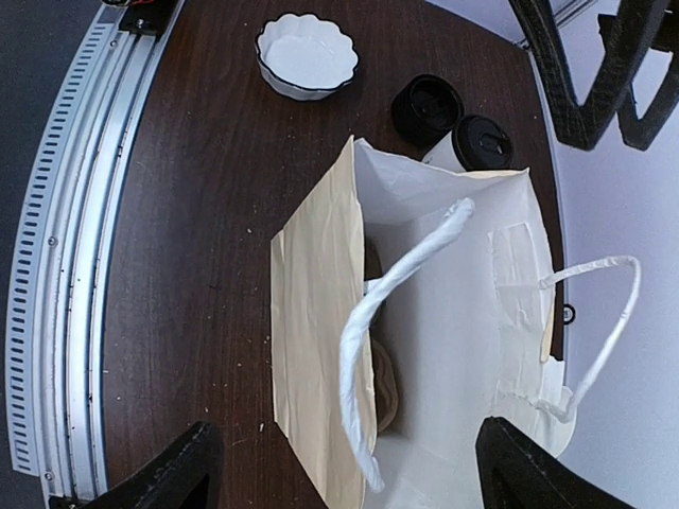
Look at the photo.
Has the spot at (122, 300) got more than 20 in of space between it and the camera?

no

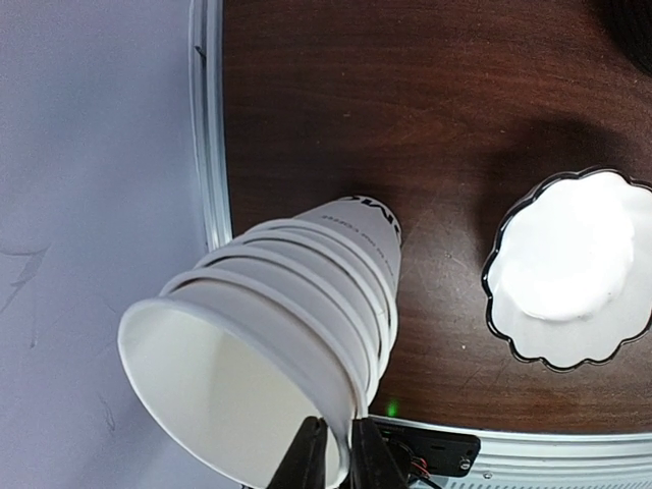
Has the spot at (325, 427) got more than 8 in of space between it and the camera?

no

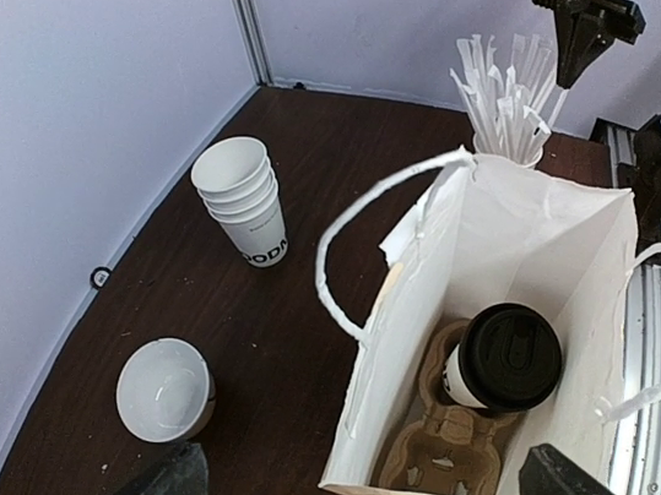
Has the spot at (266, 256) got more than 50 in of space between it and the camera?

no

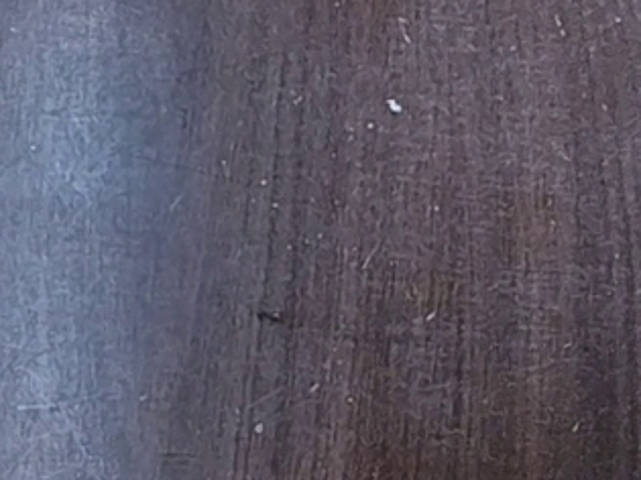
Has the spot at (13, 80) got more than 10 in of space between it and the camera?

no

